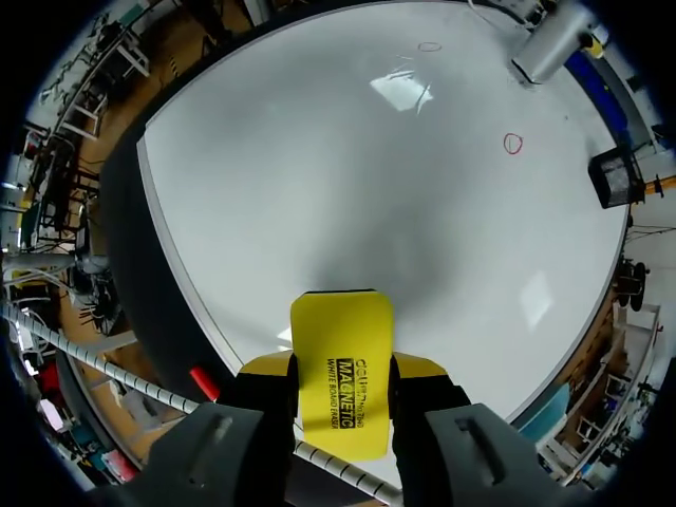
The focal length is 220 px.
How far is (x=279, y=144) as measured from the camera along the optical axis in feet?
0.547

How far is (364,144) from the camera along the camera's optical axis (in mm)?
165

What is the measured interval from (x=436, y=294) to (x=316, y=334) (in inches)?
4.18

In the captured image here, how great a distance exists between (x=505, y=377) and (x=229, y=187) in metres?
0.317

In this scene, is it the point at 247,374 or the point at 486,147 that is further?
the point at 486,147

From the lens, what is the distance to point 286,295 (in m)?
0.163

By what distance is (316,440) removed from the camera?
0.088 metres

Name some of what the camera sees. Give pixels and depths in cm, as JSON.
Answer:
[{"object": "eraser", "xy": [340, 374], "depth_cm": 9.3}]

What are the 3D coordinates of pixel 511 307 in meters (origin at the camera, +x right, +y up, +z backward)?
(0.154, -0.045, -0.157)

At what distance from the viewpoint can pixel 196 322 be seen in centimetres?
16.7

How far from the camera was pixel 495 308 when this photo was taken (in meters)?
0.158

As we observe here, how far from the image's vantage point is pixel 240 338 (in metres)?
0.163

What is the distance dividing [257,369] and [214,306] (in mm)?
113

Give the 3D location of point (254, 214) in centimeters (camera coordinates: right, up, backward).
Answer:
(-7.1, 3.5, -16.6)

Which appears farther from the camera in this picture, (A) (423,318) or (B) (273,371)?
(A) (423,318)

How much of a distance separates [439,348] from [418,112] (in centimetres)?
20.7

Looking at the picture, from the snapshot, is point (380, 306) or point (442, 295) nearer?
point (380, 306)

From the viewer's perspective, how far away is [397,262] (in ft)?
0.531
